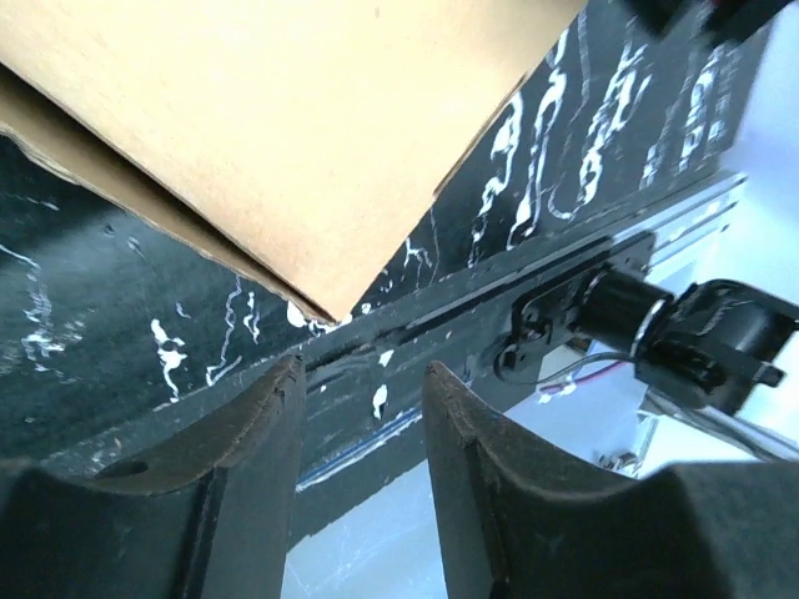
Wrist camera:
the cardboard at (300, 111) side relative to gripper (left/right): left
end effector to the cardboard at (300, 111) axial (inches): 2.4
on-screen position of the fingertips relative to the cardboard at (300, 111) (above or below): below
